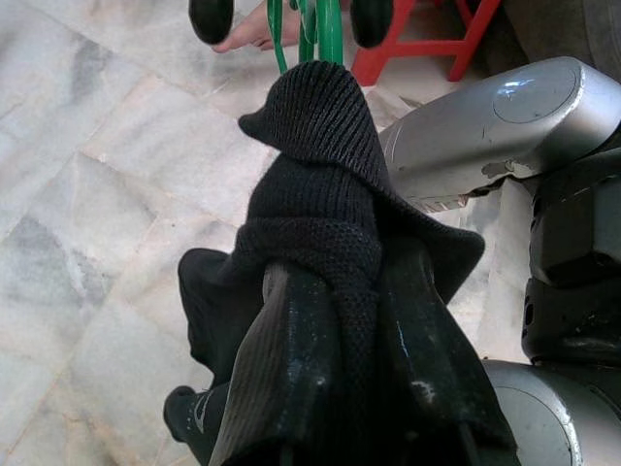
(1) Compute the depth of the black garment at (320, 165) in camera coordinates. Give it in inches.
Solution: 3.2 inches
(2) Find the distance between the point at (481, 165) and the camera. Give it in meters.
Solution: 0.291 meters
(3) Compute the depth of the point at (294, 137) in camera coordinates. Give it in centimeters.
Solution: 8.4 centimeters
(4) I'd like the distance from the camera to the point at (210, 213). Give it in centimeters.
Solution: 92.0 centimeters
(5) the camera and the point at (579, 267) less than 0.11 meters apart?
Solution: No
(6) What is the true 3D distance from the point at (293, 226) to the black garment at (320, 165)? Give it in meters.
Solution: 0.014 meters
